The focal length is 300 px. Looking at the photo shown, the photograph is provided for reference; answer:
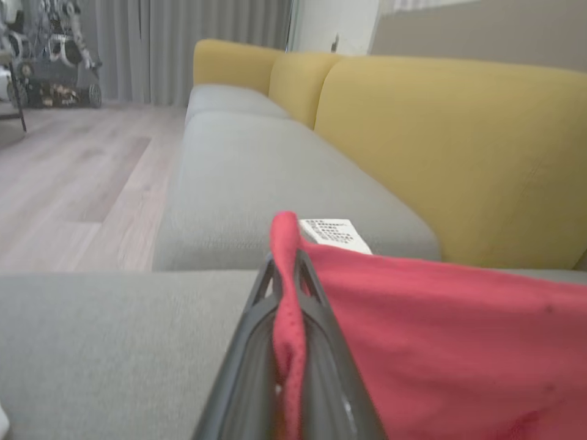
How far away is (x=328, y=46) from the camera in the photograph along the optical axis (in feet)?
7.181

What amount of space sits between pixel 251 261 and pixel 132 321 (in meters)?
0.236

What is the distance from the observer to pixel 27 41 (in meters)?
2.474

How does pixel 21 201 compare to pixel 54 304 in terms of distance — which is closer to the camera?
pixel 54 304

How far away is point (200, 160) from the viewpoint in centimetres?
74.2

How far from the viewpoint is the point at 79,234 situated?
96.3 cm

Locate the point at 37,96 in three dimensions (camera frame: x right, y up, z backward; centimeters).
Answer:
(-206.8, 100.2, -231.4)

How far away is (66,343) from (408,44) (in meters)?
1.560

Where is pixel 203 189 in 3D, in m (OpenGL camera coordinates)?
(-0.179, 0.060, -0.591)

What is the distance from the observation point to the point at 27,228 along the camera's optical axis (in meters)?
0.940

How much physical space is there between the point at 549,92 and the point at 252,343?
67.9 cm

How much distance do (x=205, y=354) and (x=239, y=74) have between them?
8.669 feet

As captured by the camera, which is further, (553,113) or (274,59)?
(274,59)

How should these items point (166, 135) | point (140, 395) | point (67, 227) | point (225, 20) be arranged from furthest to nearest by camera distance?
point (225, 20) > point (166, 135) > point (67, 227) > point (140, 395)

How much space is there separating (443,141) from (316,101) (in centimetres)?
94.8

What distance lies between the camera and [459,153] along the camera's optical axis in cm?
64.7

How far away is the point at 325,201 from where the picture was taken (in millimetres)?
608

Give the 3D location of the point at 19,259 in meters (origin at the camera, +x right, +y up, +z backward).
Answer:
(-0.792, -0.113, -0.809)

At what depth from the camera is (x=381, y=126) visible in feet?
3.073

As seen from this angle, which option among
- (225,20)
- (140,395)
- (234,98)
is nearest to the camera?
(140,395)

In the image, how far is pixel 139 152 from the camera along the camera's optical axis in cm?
176.9

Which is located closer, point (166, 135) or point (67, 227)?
point (67, 227)

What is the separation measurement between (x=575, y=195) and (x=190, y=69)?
11.355 feet
